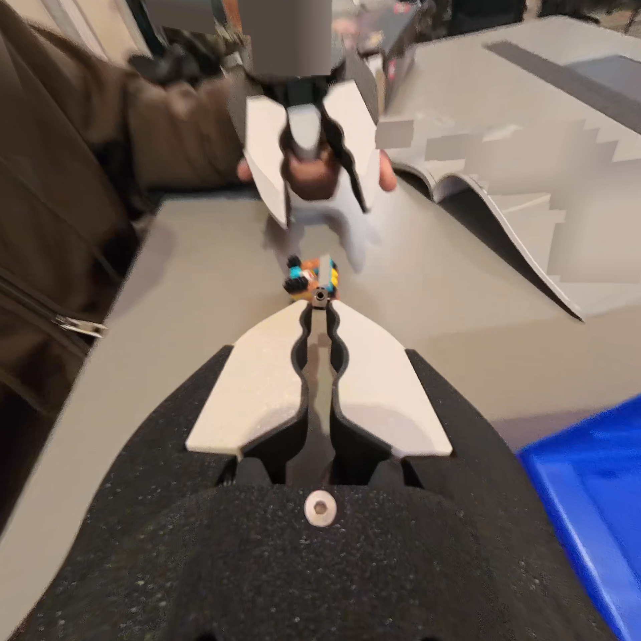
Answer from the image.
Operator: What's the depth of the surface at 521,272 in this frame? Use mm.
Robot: 213
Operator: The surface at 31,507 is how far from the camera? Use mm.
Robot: 167
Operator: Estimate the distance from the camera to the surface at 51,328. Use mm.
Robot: 215
